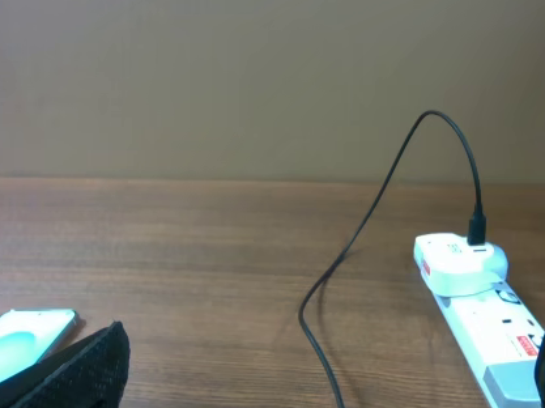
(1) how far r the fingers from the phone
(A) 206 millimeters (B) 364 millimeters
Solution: B
